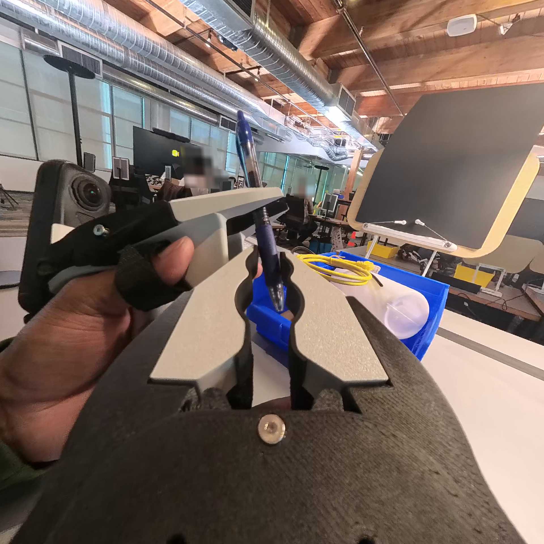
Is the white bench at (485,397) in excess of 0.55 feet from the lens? Yes
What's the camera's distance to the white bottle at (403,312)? I'd estimate 1.0 feet.
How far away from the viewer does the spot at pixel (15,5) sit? 9.7 feet or so.
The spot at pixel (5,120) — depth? It's 13.3 feet away.
